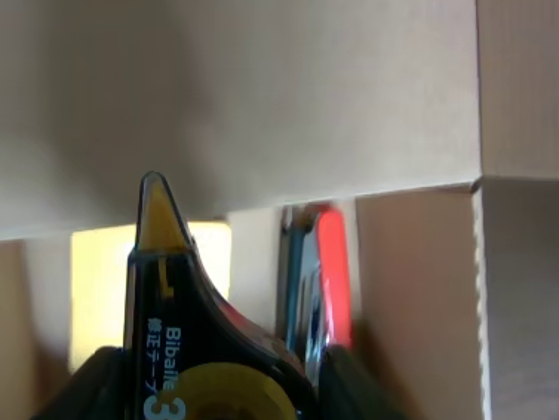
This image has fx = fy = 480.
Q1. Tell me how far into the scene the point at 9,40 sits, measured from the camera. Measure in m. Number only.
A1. 0.133

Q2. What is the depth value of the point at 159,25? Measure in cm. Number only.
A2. 14.5

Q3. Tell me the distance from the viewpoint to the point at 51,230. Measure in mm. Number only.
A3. 143

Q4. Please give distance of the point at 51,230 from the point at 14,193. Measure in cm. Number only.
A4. 1.6

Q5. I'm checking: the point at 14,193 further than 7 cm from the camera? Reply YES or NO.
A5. YES.

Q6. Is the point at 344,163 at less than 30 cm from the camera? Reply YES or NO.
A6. YES.

